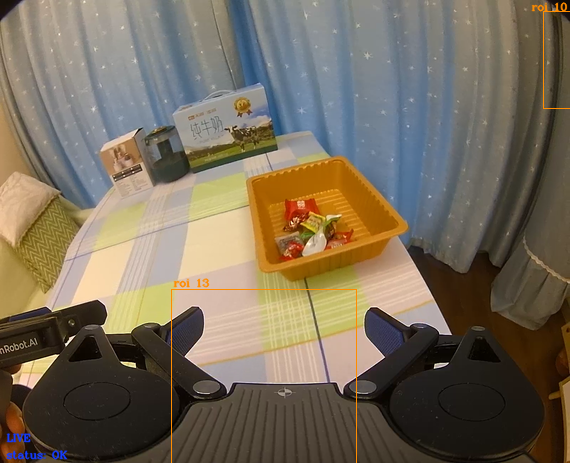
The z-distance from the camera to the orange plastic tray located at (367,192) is 433 mm.
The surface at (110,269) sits 505 mm from the camera.
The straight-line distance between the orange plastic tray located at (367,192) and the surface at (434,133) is 721 mm.
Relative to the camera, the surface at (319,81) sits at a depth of 774 mm.
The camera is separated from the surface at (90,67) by 732 mm.
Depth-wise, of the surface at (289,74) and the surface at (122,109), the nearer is the surface at (289,74).
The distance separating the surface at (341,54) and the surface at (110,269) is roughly 909 mm.
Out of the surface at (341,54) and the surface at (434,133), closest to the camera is the surface at (341,54).
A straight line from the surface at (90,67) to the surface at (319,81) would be 996 mm long.
